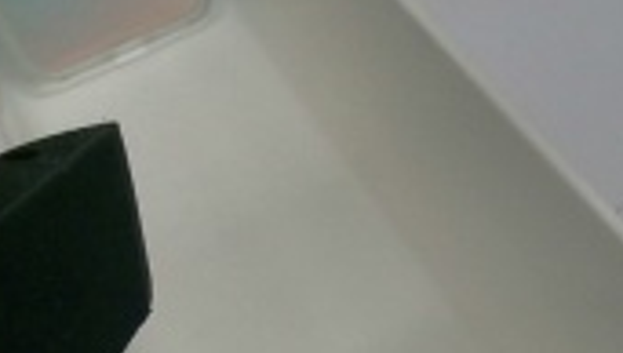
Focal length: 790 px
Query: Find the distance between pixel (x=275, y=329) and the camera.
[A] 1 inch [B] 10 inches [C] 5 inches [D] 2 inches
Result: B
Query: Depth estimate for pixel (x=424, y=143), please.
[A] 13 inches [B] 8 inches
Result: B
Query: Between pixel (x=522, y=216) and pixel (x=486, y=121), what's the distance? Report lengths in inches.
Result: 1 inch.
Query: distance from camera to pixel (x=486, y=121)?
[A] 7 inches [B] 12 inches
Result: A
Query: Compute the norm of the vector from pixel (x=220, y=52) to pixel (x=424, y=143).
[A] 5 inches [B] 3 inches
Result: A
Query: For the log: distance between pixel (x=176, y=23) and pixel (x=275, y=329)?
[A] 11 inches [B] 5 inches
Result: B
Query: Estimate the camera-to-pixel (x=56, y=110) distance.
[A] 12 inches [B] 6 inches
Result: A
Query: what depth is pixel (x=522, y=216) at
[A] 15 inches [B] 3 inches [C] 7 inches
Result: C
